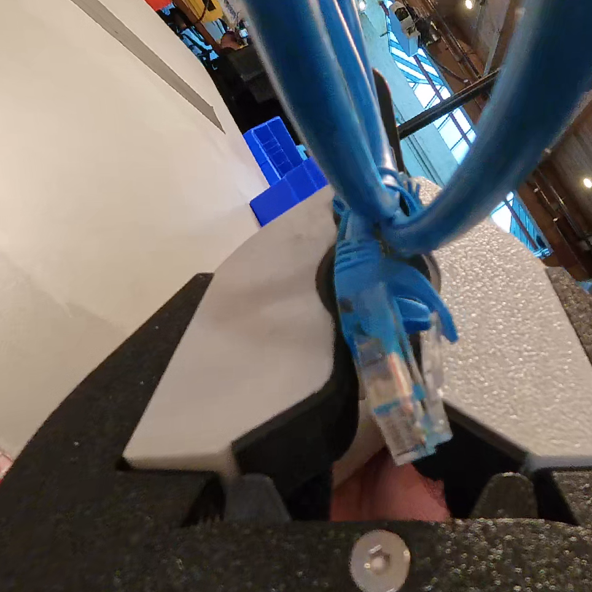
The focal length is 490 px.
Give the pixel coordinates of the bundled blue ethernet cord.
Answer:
(387, 229)

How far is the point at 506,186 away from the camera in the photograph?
5.7 centimetres

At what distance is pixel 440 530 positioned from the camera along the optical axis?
2.14 inches

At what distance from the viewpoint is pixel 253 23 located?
51 millimetres

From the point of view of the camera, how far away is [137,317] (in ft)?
0.793

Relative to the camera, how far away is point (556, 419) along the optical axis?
2.56 inches

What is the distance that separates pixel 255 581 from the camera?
0.178 ft

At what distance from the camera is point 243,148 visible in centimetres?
73.3

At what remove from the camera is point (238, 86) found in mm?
2180
